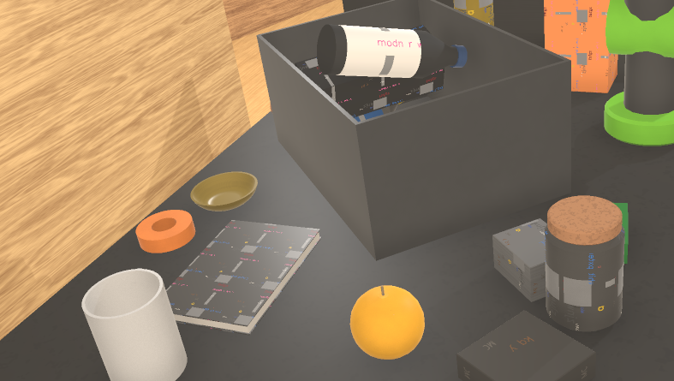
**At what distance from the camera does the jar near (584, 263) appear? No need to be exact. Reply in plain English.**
From the lens, the jar near (584, 263) is about 68 centimeters away.

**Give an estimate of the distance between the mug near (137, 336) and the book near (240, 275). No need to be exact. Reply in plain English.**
The Euclidean distance from the mug near (137, 336) to the book near (240, 275) measures 18 centimeters.

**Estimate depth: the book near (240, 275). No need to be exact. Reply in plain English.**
Measured from the camera, the book near (240, 275) is 87 centimeters away.

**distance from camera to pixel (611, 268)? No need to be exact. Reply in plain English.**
The z-distance from the camera to pixel (611, 268) is 68 centimeters.

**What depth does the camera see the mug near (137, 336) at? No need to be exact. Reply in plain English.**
The camera sees the mug near (137, 336) at a depth of 70 centimeters.

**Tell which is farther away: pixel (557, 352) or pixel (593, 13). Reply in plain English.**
Between pixel (557, 352) and pixel (593, 13), the more distant from the lens is pixel (593, 13).

